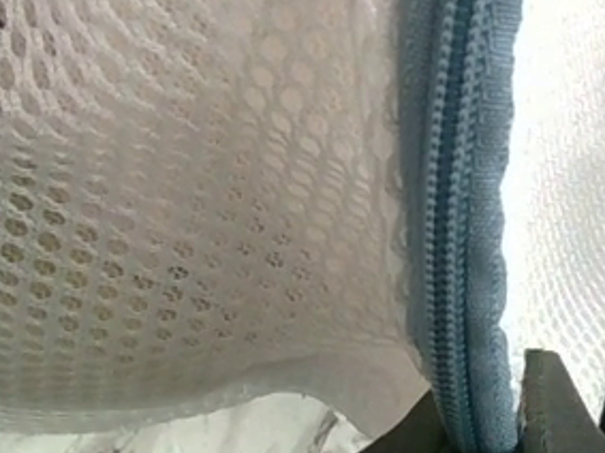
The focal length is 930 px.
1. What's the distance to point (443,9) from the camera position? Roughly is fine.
approx. 8 centimetres
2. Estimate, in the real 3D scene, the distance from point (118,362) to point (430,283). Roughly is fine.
approx. 7 centimetres
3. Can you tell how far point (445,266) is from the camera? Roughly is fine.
approx. 9 centimetres
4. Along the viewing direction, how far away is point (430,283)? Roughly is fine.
approx. 9 centimetres
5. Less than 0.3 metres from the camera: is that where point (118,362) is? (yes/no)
yes
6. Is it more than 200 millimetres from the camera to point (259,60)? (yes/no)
no
